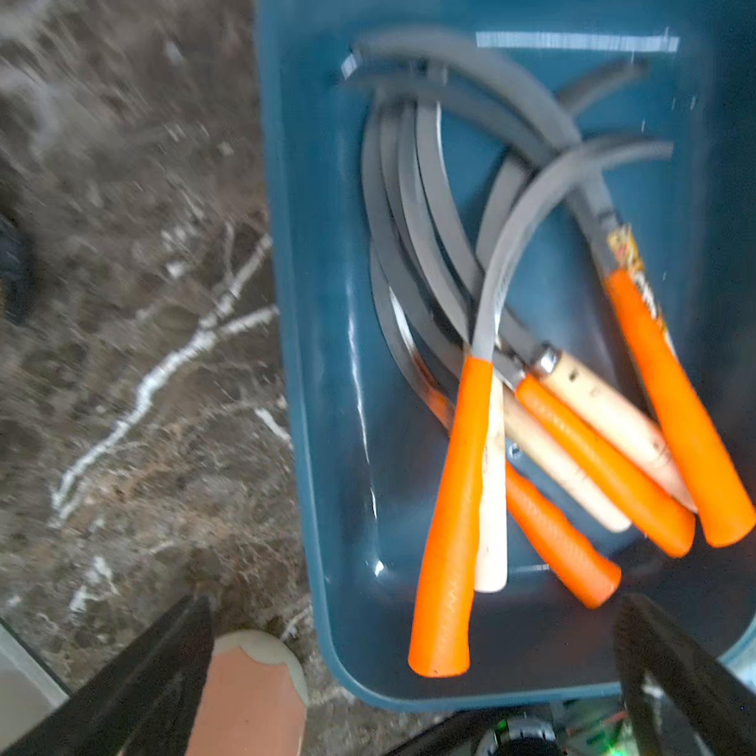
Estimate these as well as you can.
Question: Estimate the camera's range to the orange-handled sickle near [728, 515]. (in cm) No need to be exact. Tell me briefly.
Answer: 21 cm or so.

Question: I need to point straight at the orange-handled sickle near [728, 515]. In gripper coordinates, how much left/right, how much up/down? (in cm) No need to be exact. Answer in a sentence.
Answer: The gripper should go 16 cm right and 7 cm down.

